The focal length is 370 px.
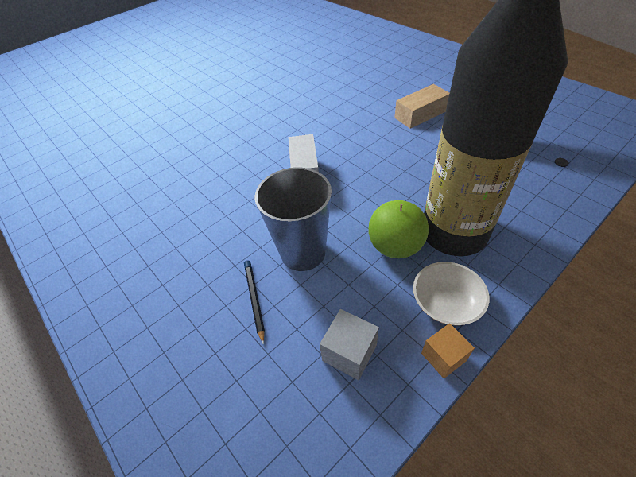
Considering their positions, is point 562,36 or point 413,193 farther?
point 413,193

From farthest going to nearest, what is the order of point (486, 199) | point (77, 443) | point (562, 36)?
point (77, 443) > point (486, 199) > point (562, 36)

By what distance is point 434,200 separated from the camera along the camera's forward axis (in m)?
0.441

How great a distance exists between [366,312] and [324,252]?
0.094 metres

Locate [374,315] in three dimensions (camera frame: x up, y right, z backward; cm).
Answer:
(-8.9, 6.5, -43.3)

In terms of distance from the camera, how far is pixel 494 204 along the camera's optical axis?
16.04 inches

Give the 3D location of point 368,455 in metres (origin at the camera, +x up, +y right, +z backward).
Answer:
(-0.200, 0.046, -0.344)

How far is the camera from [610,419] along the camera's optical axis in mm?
1075

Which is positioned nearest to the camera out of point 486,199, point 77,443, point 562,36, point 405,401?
point 562,36

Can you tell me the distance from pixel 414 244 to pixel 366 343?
5.40 inches

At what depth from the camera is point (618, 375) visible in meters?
1.148

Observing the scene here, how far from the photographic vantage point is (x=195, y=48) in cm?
92.1

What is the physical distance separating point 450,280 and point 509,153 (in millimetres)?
163

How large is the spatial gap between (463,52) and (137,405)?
46.1cm

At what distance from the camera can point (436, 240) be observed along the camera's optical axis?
475 millimetres

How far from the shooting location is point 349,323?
38.1 centimetres

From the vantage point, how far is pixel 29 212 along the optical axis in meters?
0.587

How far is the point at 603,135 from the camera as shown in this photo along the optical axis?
1.985ft

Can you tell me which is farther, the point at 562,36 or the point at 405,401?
the point at 405,401

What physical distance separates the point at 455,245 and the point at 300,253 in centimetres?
19.2

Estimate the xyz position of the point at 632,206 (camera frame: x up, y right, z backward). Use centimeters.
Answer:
(13.5, 131.5, -156.6)

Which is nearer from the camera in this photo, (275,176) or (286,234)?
(286,234)

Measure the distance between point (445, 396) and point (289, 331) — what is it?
17.6 cm
